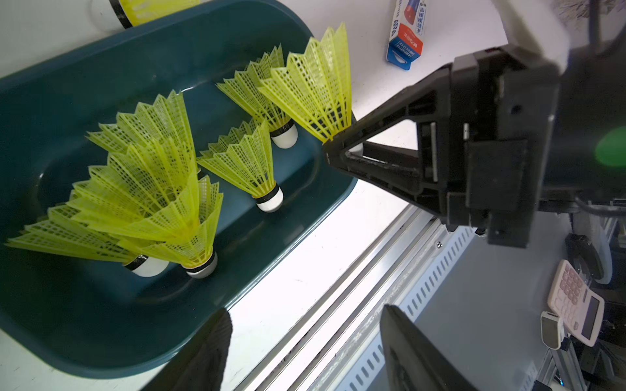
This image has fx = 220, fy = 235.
Q1. Advance the TCP 6 cm along its approach direction: would it remain short of the shuttlecock at (240, 87)? Answer yes or no.
A1. Yes.

Q2. Advance the TCP 46 cm along its approach direction: would it remain short of the box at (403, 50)? Answer yes or no.
A2. No.

Q3. For alignment with the shuttlecock at (240, 87), what lateral step should the arm take? Give it in cm. Number only. Positive means left.
A3. 5.8

Q4. Left/right offset of the box with respect to the end effector? Give it in cm. Number only. Count left as positive.
A4. -12.8

Q5. Which vertical way does the arm shift, in its camera's picture, to aim straight at the shuttlecock at (240, 87)?
A5. up

